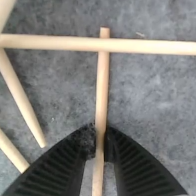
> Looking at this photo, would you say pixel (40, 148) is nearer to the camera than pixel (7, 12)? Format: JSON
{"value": false}
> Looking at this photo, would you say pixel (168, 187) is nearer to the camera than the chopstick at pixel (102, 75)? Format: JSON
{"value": true}
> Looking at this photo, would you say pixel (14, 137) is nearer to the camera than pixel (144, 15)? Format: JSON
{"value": false}
